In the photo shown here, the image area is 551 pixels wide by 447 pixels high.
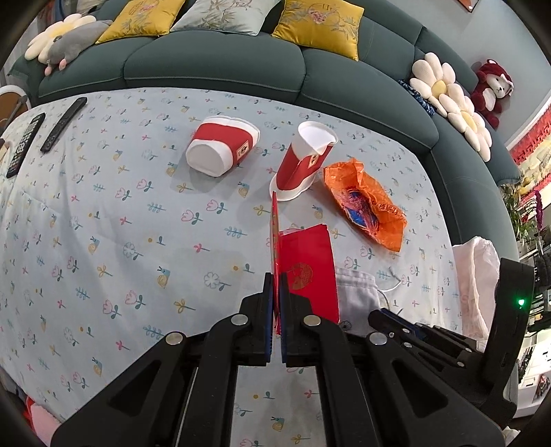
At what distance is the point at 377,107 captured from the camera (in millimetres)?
667

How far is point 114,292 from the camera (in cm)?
16.1

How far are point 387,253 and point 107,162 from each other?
41.4cm

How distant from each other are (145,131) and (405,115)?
0.919 m

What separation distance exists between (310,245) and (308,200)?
0.128 meters

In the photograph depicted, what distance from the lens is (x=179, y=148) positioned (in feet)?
0.840

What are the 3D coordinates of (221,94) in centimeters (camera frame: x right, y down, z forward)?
(-10.2, -24.2, 33.5)

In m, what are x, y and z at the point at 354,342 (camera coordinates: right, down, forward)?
(0.032, 0.048, 0.072)

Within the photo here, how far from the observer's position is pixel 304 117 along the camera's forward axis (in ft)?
1.158

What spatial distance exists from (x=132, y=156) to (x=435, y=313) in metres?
0.505

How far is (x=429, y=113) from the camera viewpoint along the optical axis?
787 millimetres

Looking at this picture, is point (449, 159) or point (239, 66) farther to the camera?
point (449, 159)

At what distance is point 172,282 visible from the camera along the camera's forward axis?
18.5 cm

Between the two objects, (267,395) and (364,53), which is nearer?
(267,395)

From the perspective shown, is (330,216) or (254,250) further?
(330,216)

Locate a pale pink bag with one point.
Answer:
(475,275)

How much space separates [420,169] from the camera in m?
0.395

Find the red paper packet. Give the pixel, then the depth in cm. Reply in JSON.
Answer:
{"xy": [310, 268], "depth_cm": 14.4}

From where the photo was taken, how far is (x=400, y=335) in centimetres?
13.9
